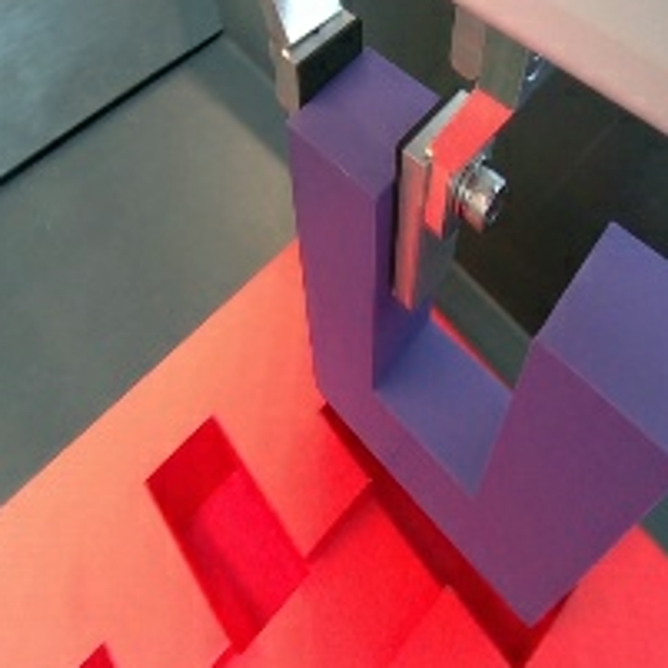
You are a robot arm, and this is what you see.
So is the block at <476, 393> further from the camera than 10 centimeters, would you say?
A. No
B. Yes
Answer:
B.
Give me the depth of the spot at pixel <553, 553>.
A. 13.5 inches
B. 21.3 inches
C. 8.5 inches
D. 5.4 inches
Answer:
D.
